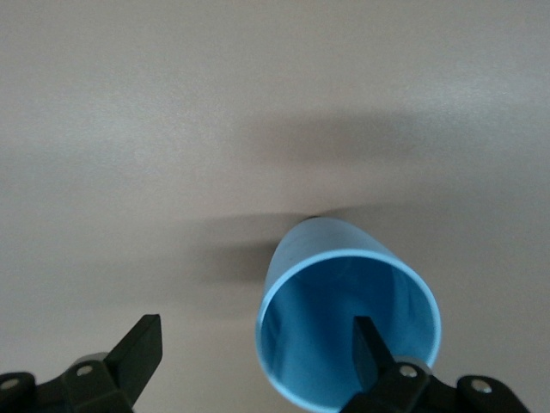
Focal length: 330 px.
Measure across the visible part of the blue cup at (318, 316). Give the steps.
Actual size ≈ 7.4 cm
Endpoints: (256, 347), (413, 271)
Apparent size = √((413 - 256)² + (347 - 271)²) = 174 px
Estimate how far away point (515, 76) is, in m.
0.211
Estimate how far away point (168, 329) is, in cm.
24.6
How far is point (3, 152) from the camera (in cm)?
21.5
